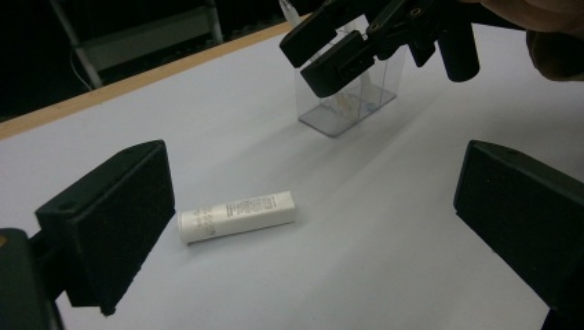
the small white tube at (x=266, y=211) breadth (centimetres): 2
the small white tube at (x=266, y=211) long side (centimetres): 9
